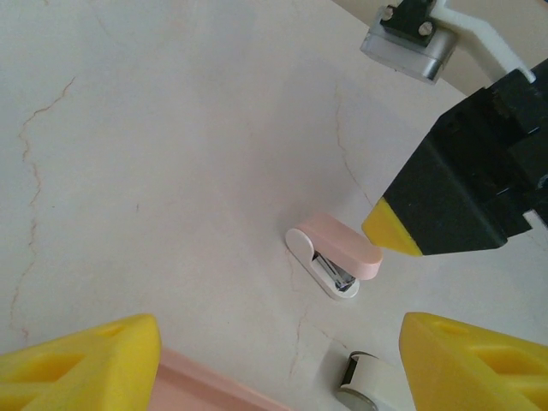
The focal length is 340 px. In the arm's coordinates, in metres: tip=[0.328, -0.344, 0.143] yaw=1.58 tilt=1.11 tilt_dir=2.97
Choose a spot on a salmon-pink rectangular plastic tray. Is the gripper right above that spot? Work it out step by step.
Salmon-pink rectangular plastic tray: pixel (185, 384)
Spot straight below the gripper: (208, 389)
Gap right in the image ≈ -0.013 m
Gap up in the image ≈ 0.001 m
Image right, in the arm's axes = (cos(yaw), sin(yaw)) = (cos(1.58), sin(1.58)) = (-0.009, 1.000)
Image up, in the arm's axes = (-sin(yaw), cos(yaw)) = (-1.000, -0.009)
Move = gap right × image right + gap up × image up = -0.013 × (-0.009, 1.000) + 0.001 × (-1.000, -0.009) = (-0.001, -0.013) m
Target = tip + move = (0.328, -0.344) + (-0.001, -0.013) = (0.327, -0.357) m
Length of the move = √((-0.001)² + (-0.013)²) = 0.013 m
Lined up (within 0.02 m)? 0.013 < 0.02, so yes
